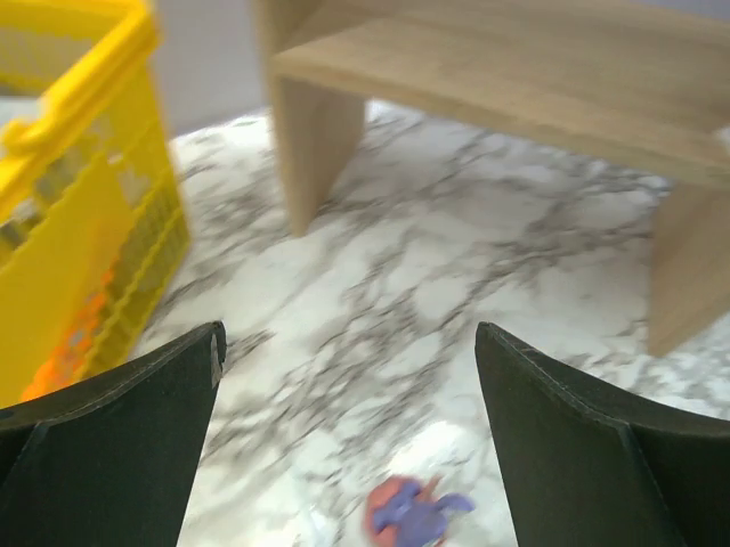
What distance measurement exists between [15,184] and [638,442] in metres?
0.281

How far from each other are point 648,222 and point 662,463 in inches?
22.31

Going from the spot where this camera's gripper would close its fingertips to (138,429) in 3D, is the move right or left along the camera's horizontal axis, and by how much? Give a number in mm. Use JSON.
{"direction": "left", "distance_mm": 43}

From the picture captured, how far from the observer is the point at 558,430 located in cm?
8.6

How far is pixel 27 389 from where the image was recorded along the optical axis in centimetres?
28.8

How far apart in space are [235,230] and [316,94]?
0.180m

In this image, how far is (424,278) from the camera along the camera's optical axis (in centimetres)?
47.7

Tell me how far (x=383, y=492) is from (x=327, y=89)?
14.42 inches

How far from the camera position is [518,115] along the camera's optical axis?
29.1cm

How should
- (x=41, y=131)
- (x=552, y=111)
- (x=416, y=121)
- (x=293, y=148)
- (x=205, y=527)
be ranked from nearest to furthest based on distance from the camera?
(x=41, y=131) < (x=552, y=111) < (x=205, y=527) < (x=293, y=148) < (x=416, y=121)

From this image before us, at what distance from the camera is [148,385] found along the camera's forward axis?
10.0 centimetres

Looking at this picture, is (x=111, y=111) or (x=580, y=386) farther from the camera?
(x=111, y=111)

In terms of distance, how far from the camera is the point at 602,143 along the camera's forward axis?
0.927 feet

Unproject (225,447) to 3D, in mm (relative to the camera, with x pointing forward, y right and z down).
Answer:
(378, -122, 143)

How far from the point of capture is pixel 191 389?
123mm

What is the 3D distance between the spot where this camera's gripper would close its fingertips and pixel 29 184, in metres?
0.204

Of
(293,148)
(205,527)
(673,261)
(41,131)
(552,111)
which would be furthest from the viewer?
(673,261)

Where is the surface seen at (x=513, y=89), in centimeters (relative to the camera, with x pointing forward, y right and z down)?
(30.7, 10.1, -13.1)

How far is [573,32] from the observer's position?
0.352 m

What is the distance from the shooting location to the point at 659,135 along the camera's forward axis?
284 millimetres

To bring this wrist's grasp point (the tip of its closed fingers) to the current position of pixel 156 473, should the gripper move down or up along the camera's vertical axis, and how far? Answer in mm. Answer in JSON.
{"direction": "down", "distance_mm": 27}

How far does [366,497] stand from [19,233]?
30.3 centimetres

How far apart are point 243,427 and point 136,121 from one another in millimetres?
262

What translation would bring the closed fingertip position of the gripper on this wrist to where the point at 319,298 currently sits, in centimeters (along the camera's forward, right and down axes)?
(31.1, -4.3, 0.1)

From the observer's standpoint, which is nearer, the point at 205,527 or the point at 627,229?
the point at 205,527

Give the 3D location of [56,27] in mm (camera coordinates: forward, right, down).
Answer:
(329, -232, -187)

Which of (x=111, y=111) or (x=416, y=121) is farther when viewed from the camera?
(x=416, y=121)
